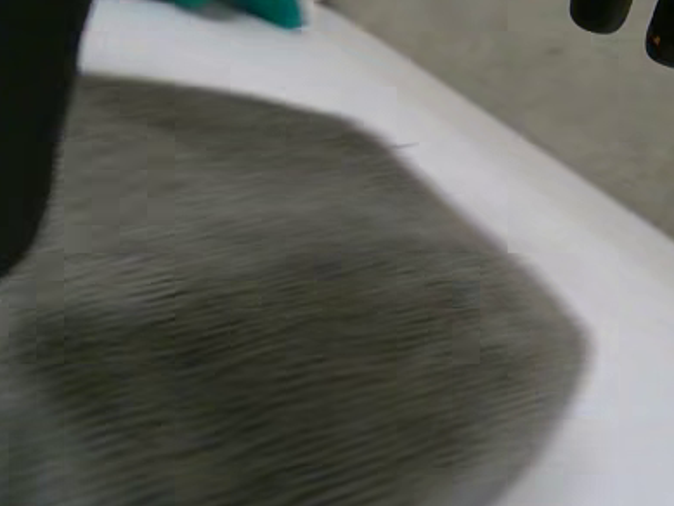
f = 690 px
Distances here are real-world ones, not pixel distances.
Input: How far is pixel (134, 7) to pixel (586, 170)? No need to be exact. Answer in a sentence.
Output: The real-world distance between pixel (134, 7) and pixel (586, 170) is approximately 0.48 meters.
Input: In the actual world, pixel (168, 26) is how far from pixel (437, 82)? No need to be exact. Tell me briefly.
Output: The distance of pixel (168, 26) from pixel (437, 82) is about 0.40 meters.
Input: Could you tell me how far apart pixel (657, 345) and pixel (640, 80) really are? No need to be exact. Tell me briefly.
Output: distance from pixel (657, 345) to pixel (640, 80) is roughly 0.39 meters
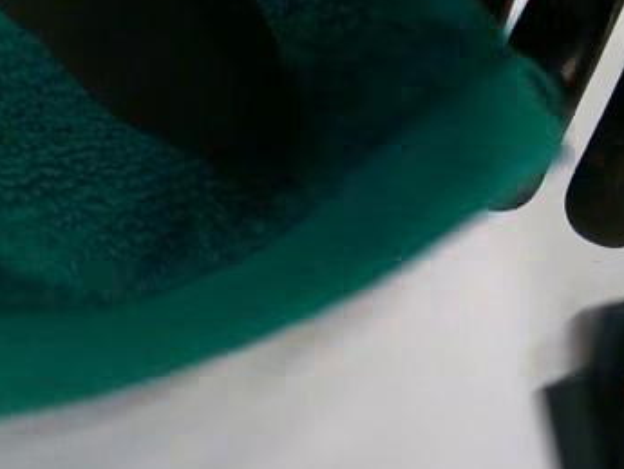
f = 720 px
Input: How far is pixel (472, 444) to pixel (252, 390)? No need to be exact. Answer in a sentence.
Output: The real-world distance between pixel (472, 444) and pixel (252, 390) is approximately 0.09 meters.
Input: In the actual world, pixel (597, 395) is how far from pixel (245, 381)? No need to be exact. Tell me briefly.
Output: The distance of pixel (597, 395) from pixel (245, 381) is about 0.15 meters.
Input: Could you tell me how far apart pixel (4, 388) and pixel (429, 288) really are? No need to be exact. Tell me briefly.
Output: distance from pixel (4, 388) to pixel (429, 288) is roughly 0.14 meters
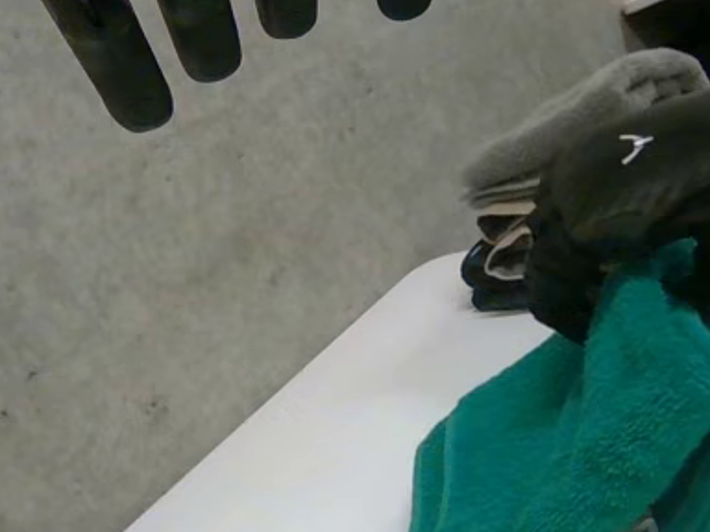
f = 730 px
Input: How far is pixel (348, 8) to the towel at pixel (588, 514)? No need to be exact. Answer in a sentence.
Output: The real-world distance between pixel (348, 8) and the towel at pixel (588, 514) is approximately 0.87 meters.
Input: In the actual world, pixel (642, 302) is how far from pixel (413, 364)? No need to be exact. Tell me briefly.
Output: The distance of pixel (642, 302) from pixel (413, 364) is about 0.42 meters.
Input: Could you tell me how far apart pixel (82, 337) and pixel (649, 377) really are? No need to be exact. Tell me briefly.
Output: distance from pixel (82, 337) to pixel (649, 377) is roughly 0.56 meters
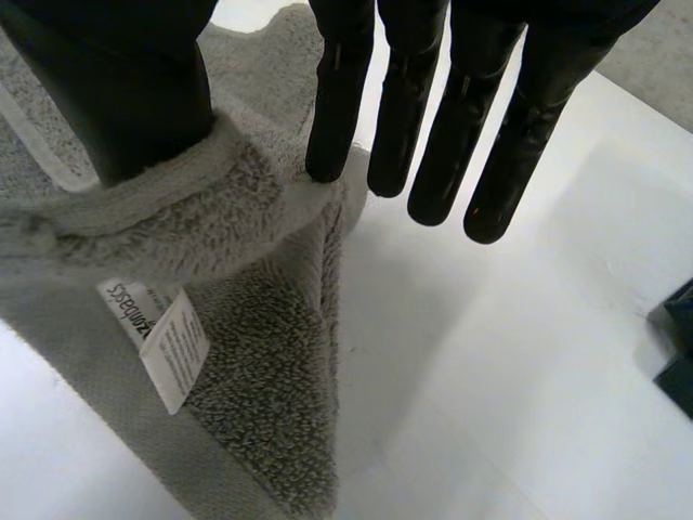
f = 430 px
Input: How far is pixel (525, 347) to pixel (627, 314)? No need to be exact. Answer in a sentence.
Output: The real-world distance between pixel (525, 347) and pixel (627, 314) is approximately 0.09 meters.
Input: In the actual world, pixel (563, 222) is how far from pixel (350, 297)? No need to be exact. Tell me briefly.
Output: The distance of pixel (563, 222) from pixel (350, 297) is about 0.18 meters.
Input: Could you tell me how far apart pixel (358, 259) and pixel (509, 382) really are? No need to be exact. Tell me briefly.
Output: distance from pixel (358, 259) to pixel (509, 382) is roughly 0.09 meters
